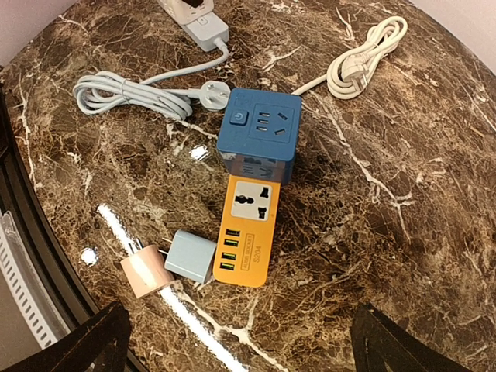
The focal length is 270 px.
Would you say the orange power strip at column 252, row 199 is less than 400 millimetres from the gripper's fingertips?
yes
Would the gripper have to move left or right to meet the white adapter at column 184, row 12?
left
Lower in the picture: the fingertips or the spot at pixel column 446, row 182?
the fingertips
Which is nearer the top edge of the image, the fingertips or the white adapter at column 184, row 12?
the white adapter at column 184, row 12
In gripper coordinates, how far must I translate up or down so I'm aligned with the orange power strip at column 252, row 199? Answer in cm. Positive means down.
2.9
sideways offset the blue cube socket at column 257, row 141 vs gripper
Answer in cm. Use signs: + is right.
1.2
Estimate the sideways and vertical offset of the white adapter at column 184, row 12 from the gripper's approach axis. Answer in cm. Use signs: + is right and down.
-7.4, -16.7
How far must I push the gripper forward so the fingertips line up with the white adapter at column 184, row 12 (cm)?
29.6
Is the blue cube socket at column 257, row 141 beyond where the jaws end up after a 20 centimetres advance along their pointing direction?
no
